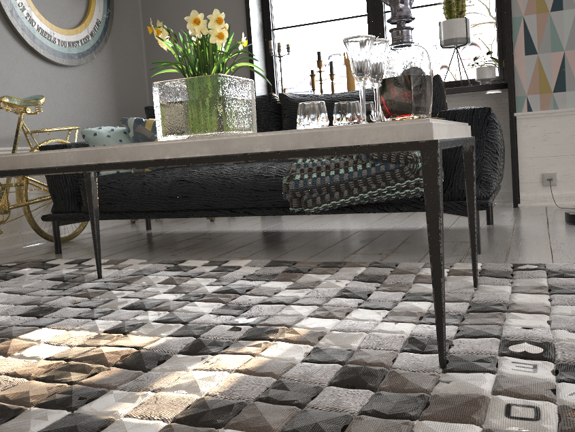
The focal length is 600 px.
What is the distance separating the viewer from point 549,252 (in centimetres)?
234

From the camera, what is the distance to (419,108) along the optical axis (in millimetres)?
1664

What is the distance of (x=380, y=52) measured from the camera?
1.54 meters

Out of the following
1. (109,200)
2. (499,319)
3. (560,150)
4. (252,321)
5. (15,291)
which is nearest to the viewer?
(499,319)

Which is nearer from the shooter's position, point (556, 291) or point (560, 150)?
point (556, 291)

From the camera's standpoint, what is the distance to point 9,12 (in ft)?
11.5

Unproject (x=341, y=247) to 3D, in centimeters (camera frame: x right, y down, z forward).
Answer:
(25, 14, 280)

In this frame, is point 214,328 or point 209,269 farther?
point 209,269

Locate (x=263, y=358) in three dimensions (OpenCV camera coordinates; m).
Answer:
(-0.05, 0.31, 1.32)

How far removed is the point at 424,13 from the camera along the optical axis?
33483 mm

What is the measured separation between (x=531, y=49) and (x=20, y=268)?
3.17 m

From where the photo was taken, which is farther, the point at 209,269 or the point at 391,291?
the point at 209,269

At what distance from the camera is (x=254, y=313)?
171 centimetres

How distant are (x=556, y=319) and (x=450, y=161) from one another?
1060 millimetres

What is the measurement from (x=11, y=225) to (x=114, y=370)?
8.51 ft

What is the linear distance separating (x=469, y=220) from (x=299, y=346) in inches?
28.5

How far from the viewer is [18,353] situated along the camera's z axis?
148 cm

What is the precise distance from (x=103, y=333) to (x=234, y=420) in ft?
2.35

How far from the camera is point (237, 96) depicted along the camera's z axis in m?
1.68

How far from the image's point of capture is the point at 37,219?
148 inches

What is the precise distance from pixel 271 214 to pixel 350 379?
63.9 inches

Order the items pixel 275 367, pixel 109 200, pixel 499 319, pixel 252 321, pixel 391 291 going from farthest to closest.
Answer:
pixel 109 200, pixel 391 291, pixel 252 321, pixel 499 319, pixel 275 367

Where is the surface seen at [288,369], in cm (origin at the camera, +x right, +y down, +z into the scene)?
(0, 31, 125)
